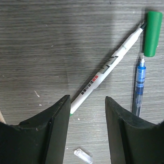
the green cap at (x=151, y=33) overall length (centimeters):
4
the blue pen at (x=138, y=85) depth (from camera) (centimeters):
15
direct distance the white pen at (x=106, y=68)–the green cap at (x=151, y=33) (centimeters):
5
